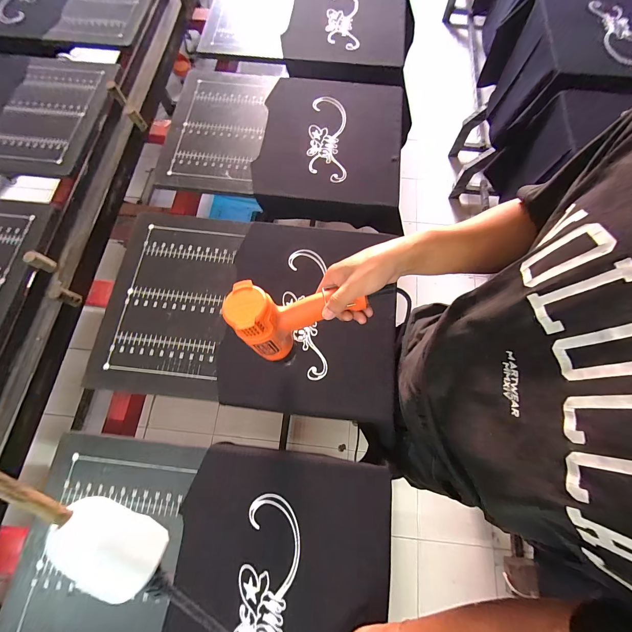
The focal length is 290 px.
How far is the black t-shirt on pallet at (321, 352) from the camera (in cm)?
60.6
